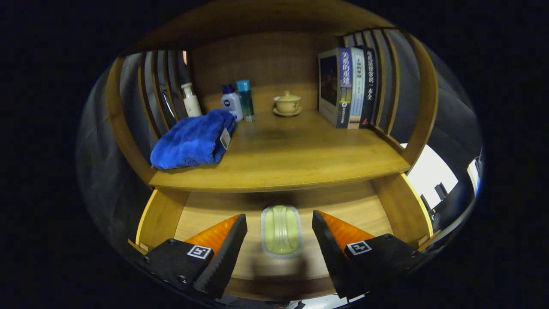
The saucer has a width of 0.076 m.
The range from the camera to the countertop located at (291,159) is 0.247 m.
